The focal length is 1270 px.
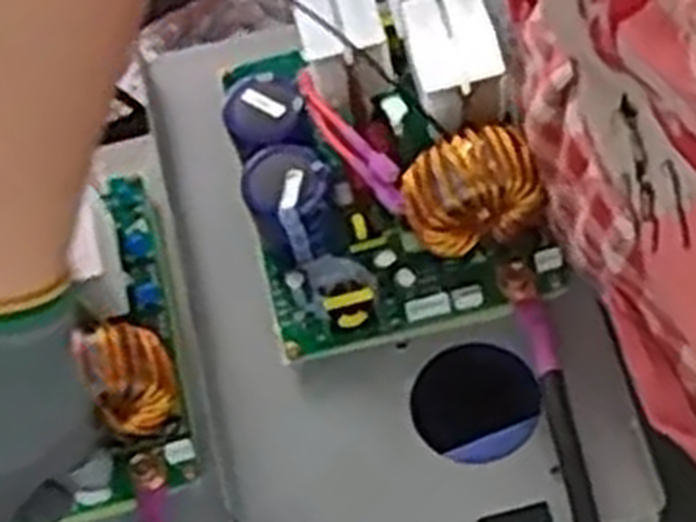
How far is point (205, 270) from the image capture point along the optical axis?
559 mm

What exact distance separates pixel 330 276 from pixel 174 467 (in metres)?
0.103

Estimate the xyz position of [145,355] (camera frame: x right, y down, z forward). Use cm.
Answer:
(-7.7, 3.7, 49.3)

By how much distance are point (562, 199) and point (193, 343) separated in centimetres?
16.5

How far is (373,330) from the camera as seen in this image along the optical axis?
1.742 ft

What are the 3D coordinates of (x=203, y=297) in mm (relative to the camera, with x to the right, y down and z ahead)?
(-61, 17, 551)

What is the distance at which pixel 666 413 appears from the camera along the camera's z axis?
0.449m

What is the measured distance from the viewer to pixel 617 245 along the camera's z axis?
441 millimetres

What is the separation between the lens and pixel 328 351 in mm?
531

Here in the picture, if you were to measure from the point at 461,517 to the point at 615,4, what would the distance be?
25.1 cm

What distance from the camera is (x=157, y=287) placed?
1.799 feet

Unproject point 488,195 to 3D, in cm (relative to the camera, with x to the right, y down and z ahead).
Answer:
(5.6, -2.5, 50.0)

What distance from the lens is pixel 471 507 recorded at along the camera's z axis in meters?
0.498

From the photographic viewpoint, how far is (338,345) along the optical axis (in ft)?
1.740

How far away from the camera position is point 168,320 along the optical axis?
0.543 meters
